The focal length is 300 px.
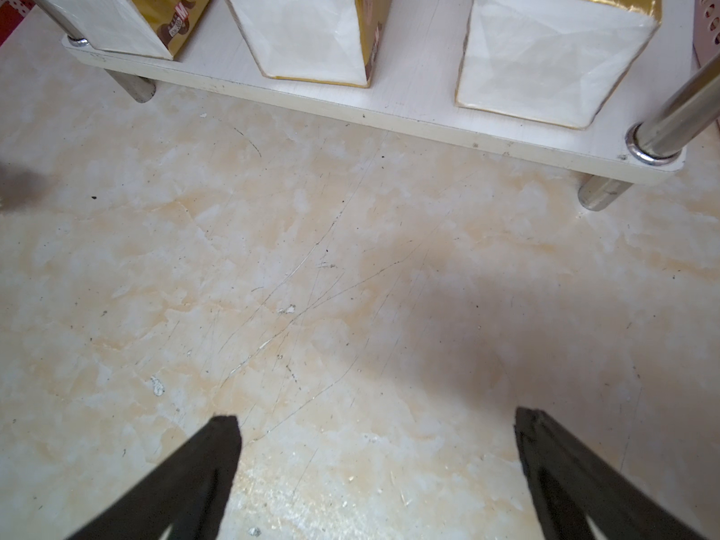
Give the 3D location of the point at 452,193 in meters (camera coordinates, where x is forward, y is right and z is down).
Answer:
(0.262, 0.083, -0.063)

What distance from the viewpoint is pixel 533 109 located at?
18.5 centimetres

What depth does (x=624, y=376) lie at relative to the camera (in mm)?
205

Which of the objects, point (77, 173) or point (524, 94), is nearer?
point (524, 94)

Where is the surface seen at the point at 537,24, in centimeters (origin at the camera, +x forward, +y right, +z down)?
(14.4, 8.9, -11.4)

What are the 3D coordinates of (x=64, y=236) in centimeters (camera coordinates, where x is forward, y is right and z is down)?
(30.6, -28.4, -3.1)

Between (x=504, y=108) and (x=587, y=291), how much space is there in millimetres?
143

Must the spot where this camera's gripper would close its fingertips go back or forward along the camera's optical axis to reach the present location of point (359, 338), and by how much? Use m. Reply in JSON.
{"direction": "forward", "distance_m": 0.143}

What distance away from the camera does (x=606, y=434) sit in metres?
0.198

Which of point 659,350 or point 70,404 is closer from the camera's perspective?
point 659,350

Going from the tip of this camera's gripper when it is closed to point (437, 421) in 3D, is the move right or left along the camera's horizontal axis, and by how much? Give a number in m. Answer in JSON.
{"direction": "right", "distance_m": 0.050}

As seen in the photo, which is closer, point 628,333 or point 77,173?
point 628,333

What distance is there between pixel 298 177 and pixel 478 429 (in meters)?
0.246

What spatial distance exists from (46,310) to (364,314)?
287mm

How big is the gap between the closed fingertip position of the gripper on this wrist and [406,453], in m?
0.139

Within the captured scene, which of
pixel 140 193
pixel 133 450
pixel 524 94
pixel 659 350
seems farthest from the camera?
pixel 140 193

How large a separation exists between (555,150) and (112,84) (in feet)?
1.510

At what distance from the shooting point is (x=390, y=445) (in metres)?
0.215

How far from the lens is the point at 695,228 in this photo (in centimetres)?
22.5

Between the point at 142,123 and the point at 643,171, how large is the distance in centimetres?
44.8

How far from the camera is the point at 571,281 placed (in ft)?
0.747

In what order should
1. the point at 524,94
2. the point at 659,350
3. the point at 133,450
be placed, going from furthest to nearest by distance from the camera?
the point at 133,450
the point at 659,350
the point at 524,94

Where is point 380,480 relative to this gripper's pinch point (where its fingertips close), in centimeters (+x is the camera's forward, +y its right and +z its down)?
(11.5, 0.9, 8.6)

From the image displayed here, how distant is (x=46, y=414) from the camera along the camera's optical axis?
0.258 m

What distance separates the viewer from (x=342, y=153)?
28.9 centimetres

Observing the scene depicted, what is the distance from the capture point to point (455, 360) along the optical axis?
0.224 metres

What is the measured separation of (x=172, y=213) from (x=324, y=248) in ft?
0.507
